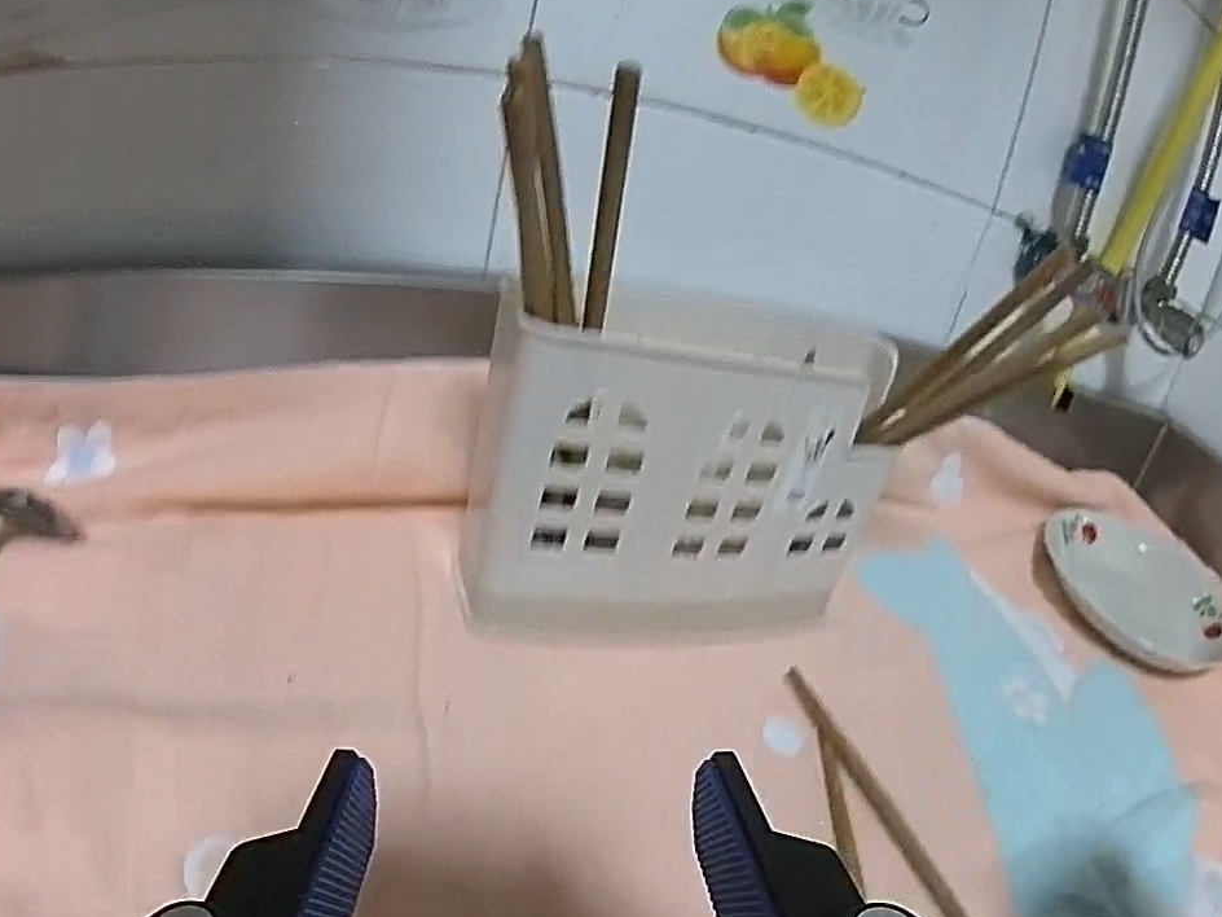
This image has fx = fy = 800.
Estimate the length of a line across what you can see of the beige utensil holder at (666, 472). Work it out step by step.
True span ≈ 15.2 cm
Opposite edges: (667, 632), (691, 297)
Span in the image = √((691 - 667)² + (632 - 297)²) = 336 px
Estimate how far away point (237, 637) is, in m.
0.313
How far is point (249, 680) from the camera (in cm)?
29.6
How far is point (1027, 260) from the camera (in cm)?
45.3
